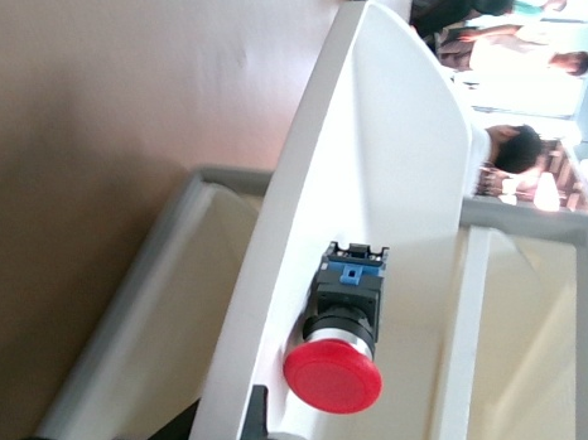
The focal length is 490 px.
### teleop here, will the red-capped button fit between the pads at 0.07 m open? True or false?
True

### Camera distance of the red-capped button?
0.184 m

